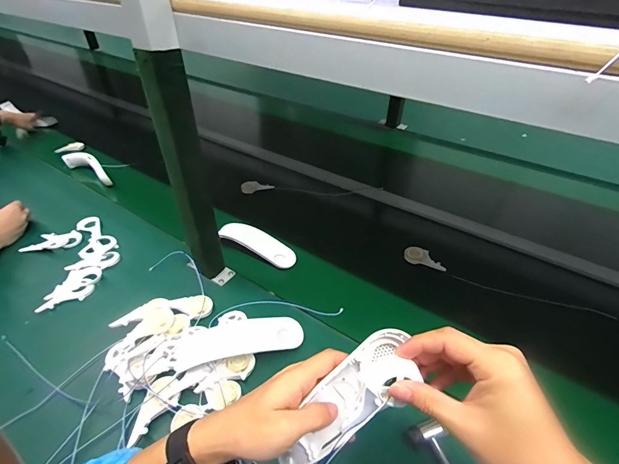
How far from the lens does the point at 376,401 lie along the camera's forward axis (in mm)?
269

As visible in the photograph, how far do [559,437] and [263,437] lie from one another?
0.206 meters

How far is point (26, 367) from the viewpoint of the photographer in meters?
0.521

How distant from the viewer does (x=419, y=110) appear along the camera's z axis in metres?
1.414

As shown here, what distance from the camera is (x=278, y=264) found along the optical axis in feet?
2.300

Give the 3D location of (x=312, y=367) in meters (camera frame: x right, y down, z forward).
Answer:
(0.003, 0.121, 0.301)

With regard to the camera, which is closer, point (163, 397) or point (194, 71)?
point (163, 397)

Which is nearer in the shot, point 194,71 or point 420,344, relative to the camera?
point 420,344

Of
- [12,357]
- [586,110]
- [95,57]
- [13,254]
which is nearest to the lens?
[586,110]

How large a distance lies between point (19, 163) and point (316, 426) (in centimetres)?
122.2

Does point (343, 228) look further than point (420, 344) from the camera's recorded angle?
Yes

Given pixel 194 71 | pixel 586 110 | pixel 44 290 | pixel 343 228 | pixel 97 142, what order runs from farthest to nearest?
1. pixel 97 142
2. pixel 194 71
3. pixel 343 228
4. pixel 44 290
5. pixel 586 110

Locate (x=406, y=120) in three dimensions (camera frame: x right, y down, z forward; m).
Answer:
(0.418, -0.480, 1.457)

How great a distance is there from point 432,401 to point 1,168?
1305mm

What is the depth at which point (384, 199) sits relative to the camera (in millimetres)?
876

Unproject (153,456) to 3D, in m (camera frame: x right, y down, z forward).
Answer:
(-0.135, 0.195, 0.293)

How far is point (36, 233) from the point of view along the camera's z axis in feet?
2.428

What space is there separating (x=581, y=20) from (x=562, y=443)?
0.317m

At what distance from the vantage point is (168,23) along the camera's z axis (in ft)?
1.323

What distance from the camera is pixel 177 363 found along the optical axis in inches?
19.90

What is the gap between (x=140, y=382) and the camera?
0.477 m

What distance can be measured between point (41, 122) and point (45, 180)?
348mm

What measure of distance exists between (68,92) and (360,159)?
5.291 feet
